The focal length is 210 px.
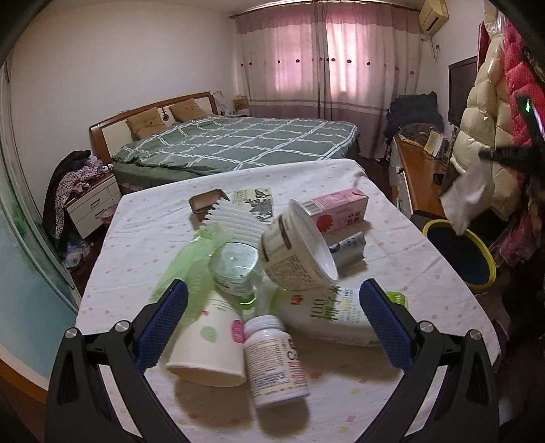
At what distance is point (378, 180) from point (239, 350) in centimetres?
252.5

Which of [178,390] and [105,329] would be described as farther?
[105,329]

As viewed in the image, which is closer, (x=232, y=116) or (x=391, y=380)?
(x=391, y=380)

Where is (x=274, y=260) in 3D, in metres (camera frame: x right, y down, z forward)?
(0.003, 0.031, 0.184)

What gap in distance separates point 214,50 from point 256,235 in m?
3.624

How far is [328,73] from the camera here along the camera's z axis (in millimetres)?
2357

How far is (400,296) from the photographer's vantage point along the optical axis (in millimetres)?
166

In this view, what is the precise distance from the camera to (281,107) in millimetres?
2989

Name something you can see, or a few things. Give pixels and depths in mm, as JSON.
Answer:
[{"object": "white bowl", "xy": [299, 251], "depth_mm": 168}, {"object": "pink carton", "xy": [340, 212], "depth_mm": 319}, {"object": "green-capped bottle", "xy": [337, 313], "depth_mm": 168}, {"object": "pill bottle", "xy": [275, 361], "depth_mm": 142}, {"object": "paper cup", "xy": [207, 344], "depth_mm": 141}, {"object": "table", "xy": [136, 238], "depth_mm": 344}]

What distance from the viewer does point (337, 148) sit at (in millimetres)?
1288

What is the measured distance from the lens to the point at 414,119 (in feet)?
5.632

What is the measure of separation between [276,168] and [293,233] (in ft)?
1.186

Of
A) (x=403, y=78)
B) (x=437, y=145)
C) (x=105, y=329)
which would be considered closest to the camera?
(x=105, y=329)

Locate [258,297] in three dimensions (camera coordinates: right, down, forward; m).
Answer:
(-0.013, 0.075, 0.208)

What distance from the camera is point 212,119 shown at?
7.909ft

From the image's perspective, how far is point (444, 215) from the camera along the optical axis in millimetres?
640

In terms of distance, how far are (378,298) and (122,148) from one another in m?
2.438

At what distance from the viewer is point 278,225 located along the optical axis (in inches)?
7.40
